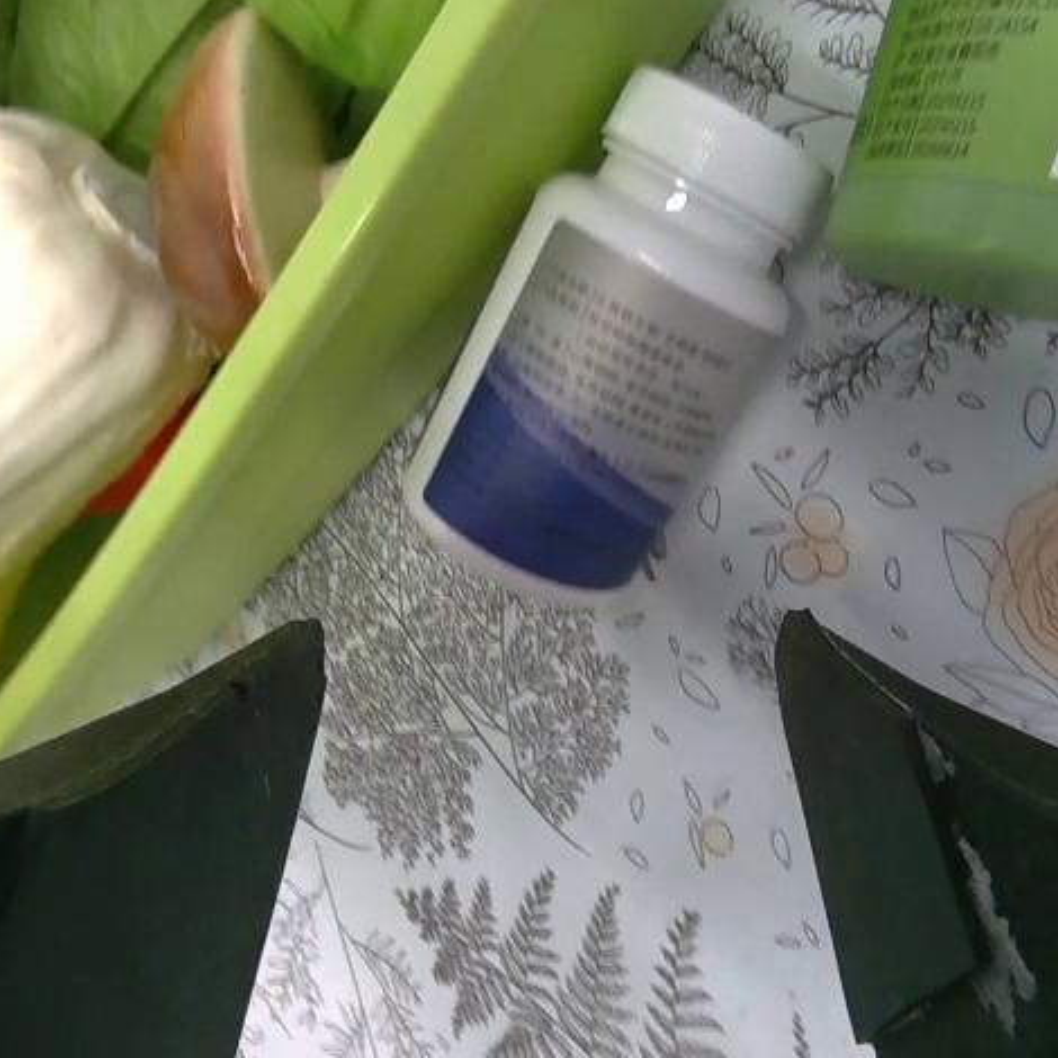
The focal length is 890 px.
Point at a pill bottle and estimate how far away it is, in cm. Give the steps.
Pixel: (626, 336)
Opposite edges: (503, 584), (739, 113)
Apparent span = √((739 - 503)² + (584 - 113)²) = 527 px
Physical span ≈ 8.5 cm
Depth = focal length × physical span / apparent span = 890 × 8.5 / 527 = 14.4 cm
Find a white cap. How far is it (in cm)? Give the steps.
Pixel: (665, 118)
Opposite edges: (704, 188), (745, 115)
Apparent span = √((745 - 704)² + (188 - 115)²) = 84 px
Physical span ≈ 1.2 cm
Depth = focal length × physical span / apparent span = 890 × 1.2 / 84 = 12.7 cm
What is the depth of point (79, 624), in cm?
16.7
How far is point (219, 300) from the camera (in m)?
0.163
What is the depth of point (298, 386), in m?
0.149
